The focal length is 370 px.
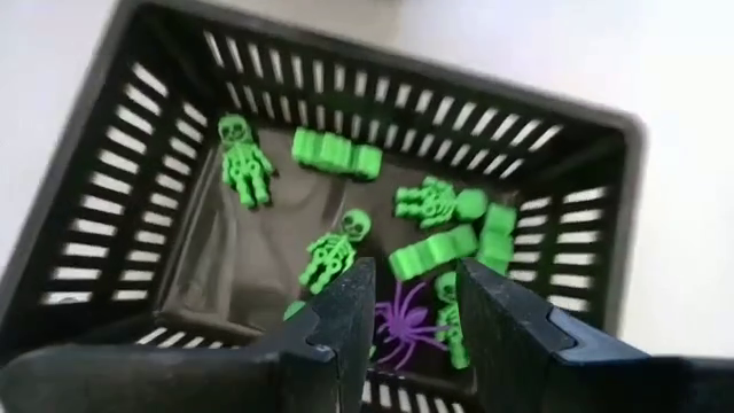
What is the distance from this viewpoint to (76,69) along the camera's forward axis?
0.509 feet

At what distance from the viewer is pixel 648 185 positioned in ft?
0.548

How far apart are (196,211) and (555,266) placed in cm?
13.5

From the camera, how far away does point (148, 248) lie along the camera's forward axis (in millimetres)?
133

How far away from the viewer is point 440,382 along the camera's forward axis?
146 mm

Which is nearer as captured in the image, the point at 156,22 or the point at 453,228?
the point at 156,22

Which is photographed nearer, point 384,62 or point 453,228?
point 384,62

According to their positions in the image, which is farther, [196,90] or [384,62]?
[196,90]

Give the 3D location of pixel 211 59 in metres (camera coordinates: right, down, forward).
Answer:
(-0.052, -0.050, 0.121)

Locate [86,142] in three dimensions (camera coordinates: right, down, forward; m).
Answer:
(-0.078, -0.018, 0.101)

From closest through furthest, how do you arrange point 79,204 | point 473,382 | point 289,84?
1. point 79,204
2. point 289,84
3. point 473,382

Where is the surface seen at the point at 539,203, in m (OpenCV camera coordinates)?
(0.065, -0.002, 0.141)

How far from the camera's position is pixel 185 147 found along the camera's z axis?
0.147 m

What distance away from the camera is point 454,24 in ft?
0.562

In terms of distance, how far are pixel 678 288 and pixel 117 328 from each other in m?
0.224

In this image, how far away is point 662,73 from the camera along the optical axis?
17.6 cm

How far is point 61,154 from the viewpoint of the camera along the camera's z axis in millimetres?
98

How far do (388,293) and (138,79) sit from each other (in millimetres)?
112

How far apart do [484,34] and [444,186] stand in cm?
8.1

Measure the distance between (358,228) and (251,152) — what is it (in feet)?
0.165

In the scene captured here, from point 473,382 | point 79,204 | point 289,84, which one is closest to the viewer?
point 79,204

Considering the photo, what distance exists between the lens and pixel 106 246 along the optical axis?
11.5 cm

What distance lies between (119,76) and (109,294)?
6.9 cm
